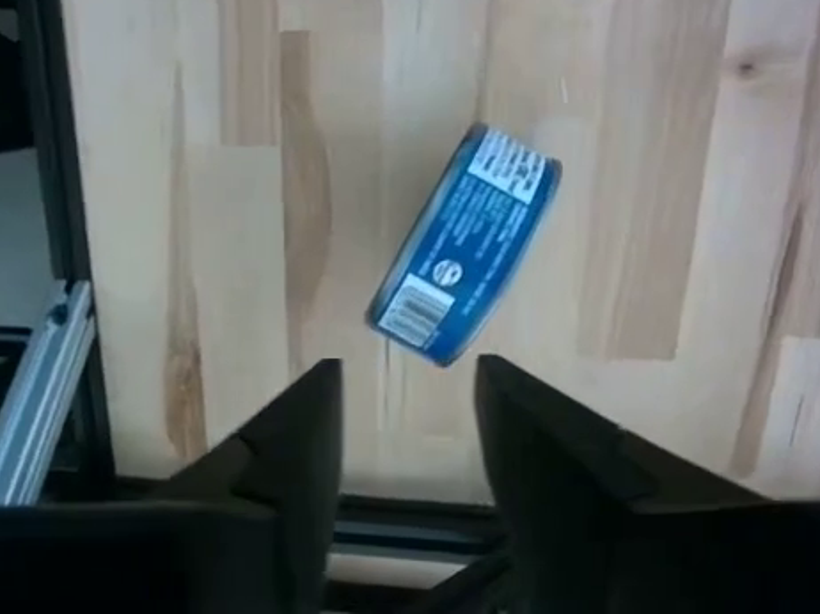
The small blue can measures 1.3 in across.
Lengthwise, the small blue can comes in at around 3.0 in.
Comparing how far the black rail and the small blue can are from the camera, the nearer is the small blue can.
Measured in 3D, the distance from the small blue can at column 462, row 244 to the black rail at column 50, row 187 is 8.1 in.
